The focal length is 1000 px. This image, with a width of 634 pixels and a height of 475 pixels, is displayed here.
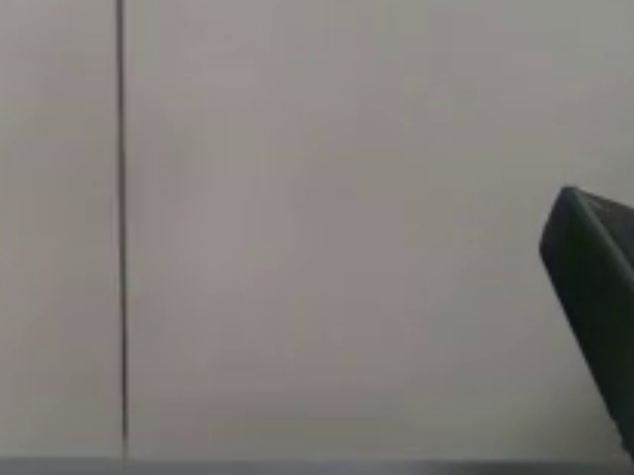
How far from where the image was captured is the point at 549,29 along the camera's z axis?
0.515m

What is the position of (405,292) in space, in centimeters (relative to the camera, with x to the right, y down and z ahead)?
(4.9, 3.3, 61.8)

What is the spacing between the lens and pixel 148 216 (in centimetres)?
55.8

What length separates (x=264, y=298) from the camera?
0.609m

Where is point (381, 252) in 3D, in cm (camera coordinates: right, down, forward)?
(3.3, 0.9, 59.6)

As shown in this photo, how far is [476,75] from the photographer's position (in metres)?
0.526

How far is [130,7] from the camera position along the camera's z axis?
476 mm

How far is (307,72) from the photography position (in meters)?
0.512

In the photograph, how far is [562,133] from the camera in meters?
0.557

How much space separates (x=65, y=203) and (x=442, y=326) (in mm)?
246

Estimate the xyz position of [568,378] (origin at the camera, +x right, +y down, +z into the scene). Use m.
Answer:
(0.156, 0.092, 0.686)

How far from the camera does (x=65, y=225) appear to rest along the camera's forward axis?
0.553 metres

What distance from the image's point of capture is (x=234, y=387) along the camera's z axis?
2.158ft

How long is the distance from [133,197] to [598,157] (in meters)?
0.248
